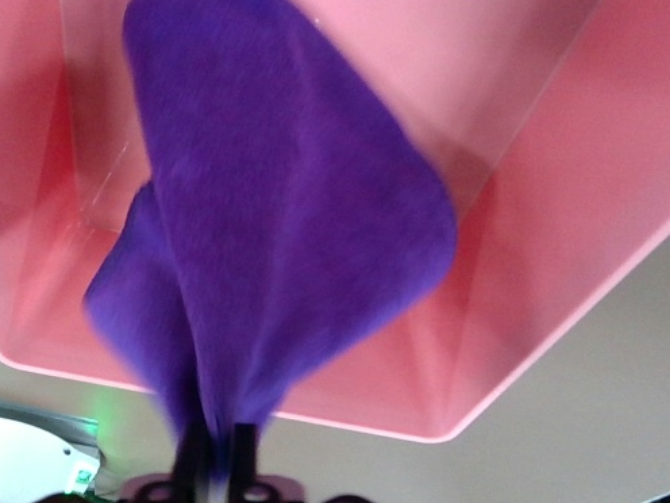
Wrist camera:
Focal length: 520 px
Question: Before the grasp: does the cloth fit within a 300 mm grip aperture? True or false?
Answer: True

